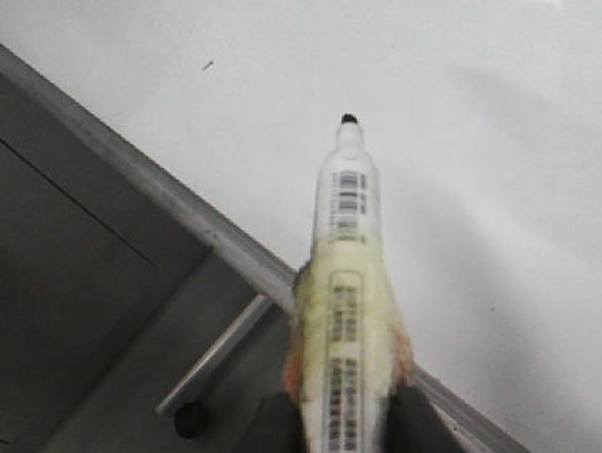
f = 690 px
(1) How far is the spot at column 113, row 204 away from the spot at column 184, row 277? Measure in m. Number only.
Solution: 0.259
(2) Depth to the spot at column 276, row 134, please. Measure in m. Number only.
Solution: 0.294
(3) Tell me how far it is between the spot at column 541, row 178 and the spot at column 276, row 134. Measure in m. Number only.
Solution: 0.125
